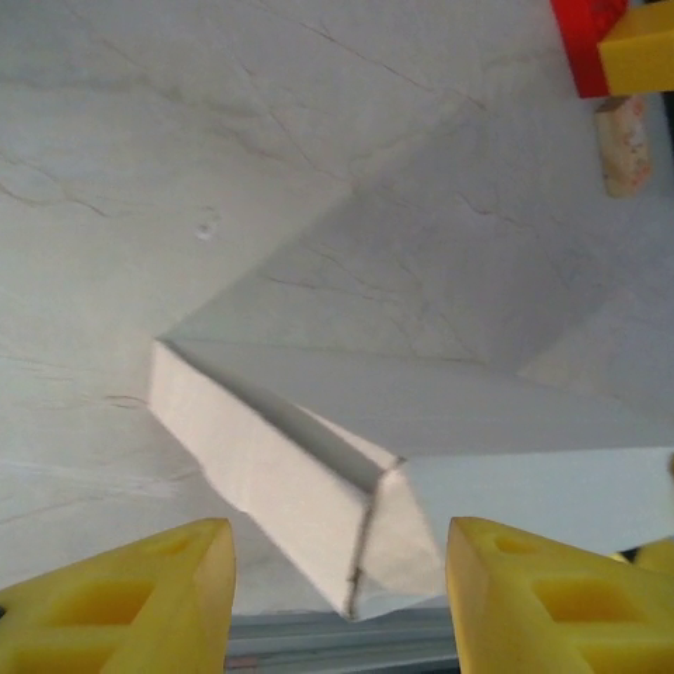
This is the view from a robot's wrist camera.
To get the white paper box at pixel column 351, row 455 to the small wooden block at pixel column 622, row 146, which way does it have to go in the frame: down or up?
1: up
2: down
-> 1: up
Should the small wooden block at pixel column 622, row 146 go left or right if it is to be horizontally centred in this photo?
1: left
2: right
-> 1: left
What horizontal direction, left or right, takes the white paper box at pixel column 351, row 455 to the small wooden block at pixel column 622, row 146 in this picture?
1: right
2: left
-> 1: right
Would a robot that picked up the white paper box at pixel column 351, row 455 and carried it to the small wooden block at pixel column 622, row 146 need to move it farther from the camera or closer to the camera?
1: farther
2: closer
-> 1: farther
